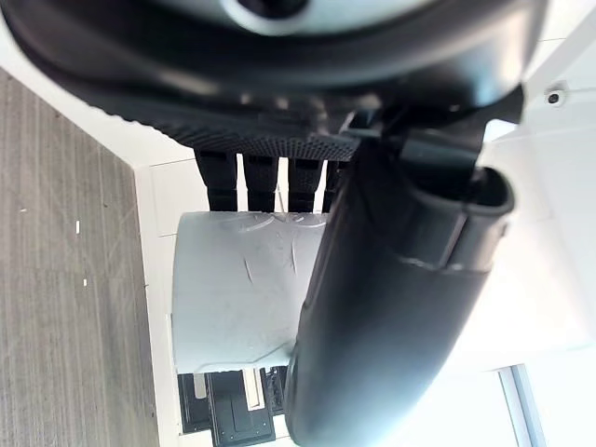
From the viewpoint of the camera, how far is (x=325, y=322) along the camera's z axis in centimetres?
6.2

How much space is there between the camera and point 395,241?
4.8 cm

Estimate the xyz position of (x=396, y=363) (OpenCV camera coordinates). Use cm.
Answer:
(1.8, 2.7, 5.9)

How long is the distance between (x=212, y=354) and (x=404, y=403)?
5.9cm

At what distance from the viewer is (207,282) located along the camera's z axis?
0.310 ft

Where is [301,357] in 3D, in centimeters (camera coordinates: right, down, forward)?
(-0.2, 3.3, 7.4)

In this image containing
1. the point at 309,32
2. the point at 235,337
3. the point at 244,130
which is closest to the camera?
the point at 309,32

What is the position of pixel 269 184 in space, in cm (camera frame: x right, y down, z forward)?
(-1.7, -2.1, 12.2)

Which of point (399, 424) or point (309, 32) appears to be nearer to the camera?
point (309, 32)

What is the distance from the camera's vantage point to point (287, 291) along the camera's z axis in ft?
0.314

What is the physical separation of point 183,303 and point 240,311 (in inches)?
0.72

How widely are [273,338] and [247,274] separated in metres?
0.023

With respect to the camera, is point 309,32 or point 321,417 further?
point 321,417

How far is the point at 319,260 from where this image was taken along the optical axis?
6.7 cm

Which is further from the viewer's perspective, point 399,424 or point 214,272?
point 214,272

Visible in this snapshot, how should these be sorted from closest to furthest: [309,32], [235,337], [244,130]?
[309,32] < [244,130] < [235,337]

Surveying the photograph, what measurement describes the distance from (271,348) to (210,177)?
6.6 centimetres

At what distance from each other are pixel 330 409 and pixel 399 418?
0.056 feet

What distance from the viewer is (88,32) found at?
42 mm

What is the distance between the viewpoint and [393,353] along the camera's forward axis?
5.8 centimetres

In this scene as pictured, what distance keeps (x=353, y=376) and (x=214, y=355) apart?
0.050 metres

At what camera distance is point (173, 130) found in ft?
0.232

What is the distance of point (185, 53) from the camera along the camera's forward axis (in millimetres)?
47
